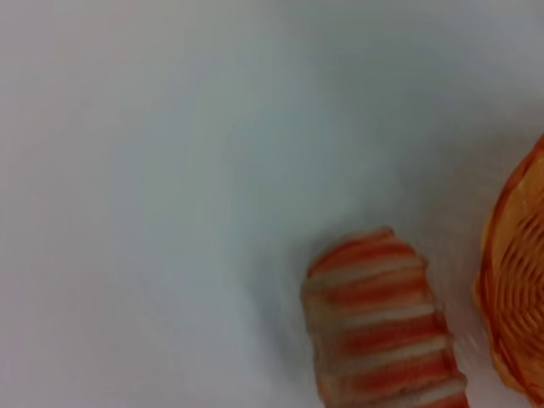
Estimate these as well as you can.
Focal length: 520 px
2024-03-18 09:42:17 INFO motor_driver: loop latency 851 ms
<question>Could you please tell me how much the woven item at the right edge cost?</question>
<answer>I'm sorry, but I can't tell its price from the photo.</answer>
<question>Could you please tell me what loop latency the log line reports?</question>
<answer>The log line reports a loop latency of 851 ms.</answer>
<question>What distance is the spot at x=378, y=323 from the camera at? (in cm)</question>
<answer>22.2</answer>
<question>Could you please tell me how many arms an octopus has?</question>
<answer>An octopus has eight arms.</answer>
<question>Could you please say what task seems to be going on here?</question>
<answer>It may be a pick-and-place task involving the striped object and the basket, though the photo alone doesn't make that certain.</answer>
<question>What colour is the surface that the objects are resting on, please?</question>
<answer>The surface is white, with a slightly greyish look.</answer>
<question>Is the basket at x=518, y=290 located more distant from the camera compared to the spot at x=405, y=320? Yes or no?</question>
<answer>yes</answer>
